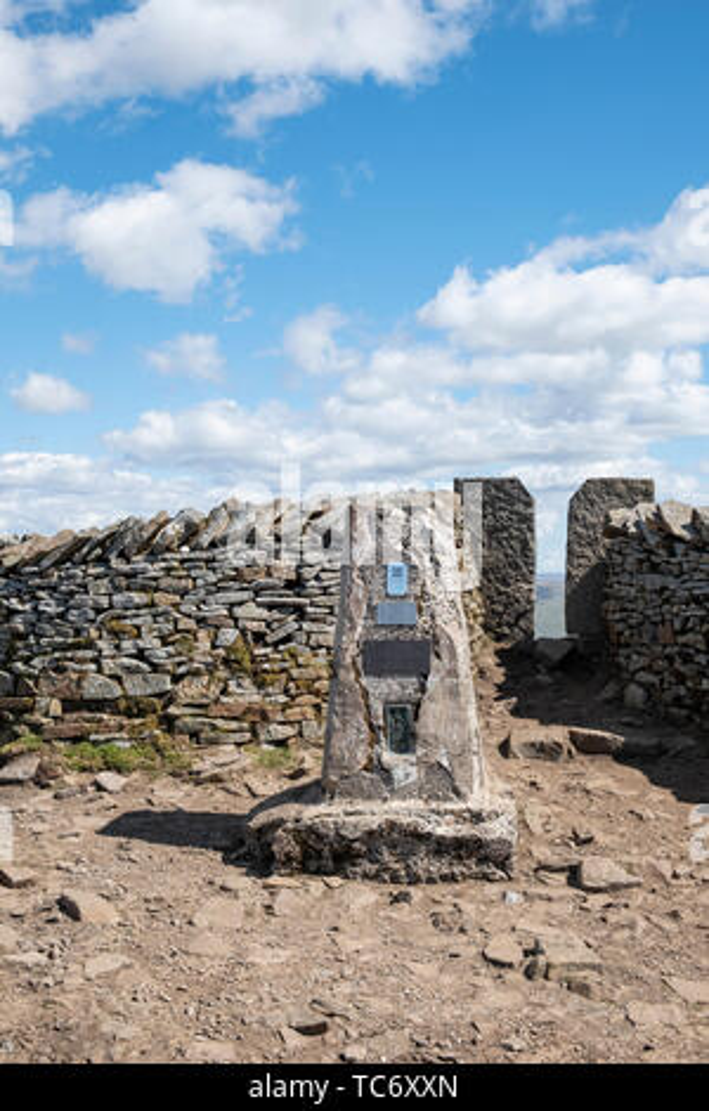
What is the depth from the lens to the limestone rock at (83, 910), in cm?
535.4
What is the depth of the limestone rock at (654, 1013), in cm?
428.9
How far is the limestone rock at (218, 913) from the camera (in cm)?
540.8
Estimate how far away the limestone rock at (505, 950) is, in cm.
488.7
